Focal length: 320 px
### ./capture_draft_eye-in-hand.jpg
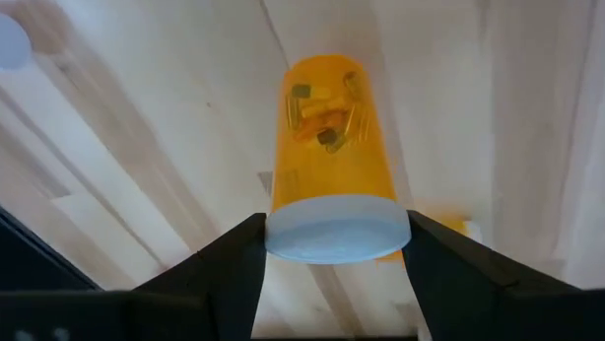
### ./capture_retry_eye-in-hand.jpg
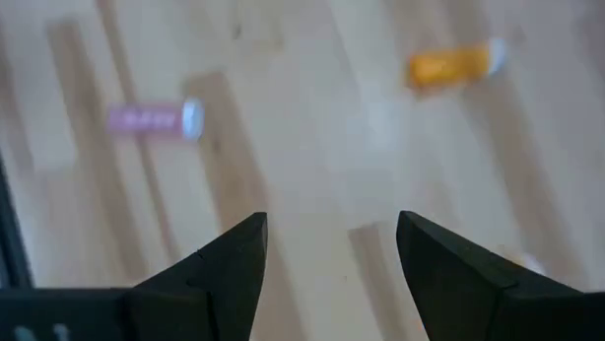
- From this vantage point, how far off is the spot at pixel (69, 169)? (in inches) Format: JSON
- {"answer_in": 9.3}
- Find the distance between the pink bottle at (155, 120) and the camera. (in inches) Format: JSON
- {"answer_in": 9.0}
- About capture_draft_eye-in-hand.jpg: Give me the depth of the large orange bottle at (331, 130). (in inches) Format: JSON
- {"answer_in": 3.9}
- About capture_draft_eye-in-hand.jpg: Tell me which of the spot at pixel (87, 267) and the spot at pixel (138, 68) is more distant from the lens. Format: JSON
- {"answer": "spot at pixel (87, 267)"}
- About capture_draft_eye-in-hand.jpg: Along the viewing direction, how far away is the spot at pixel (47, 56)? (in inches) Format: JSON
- {"answer_in": 6.5}
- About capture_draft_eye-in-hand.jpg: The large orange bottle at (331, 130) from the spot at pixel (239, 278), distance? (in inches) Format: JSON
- {"answer_in": 2.0}
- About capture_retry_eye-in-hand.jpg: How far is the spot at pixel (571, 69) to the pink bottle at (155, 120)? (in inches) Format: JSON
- {"answer_in": 13.2}
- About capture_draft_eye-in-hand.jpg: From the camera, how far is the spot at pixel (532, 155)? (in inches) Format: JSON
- {"answer_in": 6.5}
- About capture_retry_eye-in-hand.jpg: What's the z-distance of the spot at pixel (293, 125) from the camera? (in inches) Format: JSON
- {"answer_in": 9.8}
